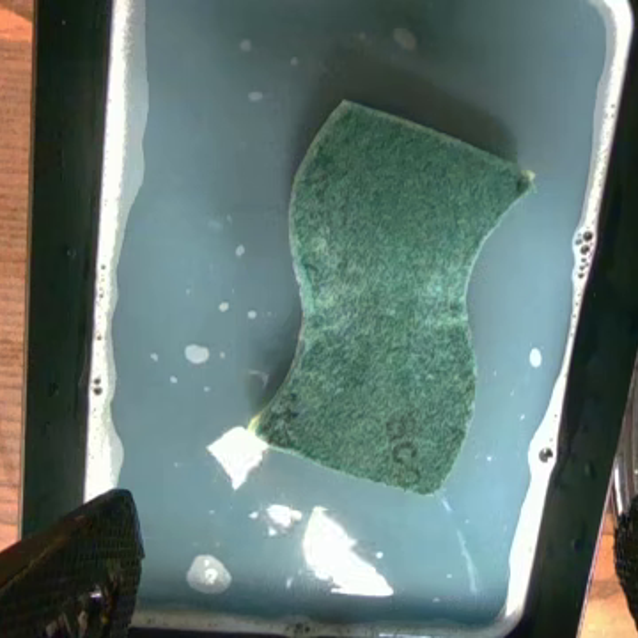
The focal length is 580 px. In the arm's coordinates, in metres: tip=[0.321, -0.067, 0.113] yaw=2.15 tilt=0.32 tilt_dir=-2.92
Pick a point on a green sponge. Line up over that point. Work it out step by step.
Green sponge: at (394, 319)
Going straight down, the gripper lands at: (343, 376)
Gap right in the image ≈ 0.017 m
Gap up in the image ≈ 0.019 m
Image right, in the arm's axes = (cos(yaw), sin(yaw)) = (cos(2.15), sin(2.15)) = (-0.547, 0.837)
Image up, in the arm's axes = (-sin(yaw), cos(yaw)) = (-0.837, -0.547)
Move = gap right × image right + gap up × image up = 0.017 × (-0.547, 0.837) + 0.019 × (-0.837, -0.547) = (-0.025, 0.004) m
New position = tip + move = (0.321, -0.067) + (-0.025, 0.004) = (0.296, -0.063) m
Length of the move = √((-0.025)² + 0.004²) = 0.025 m
Lined up before the move (within 0.02 m)? 0.025 ≥ 0.02, so no
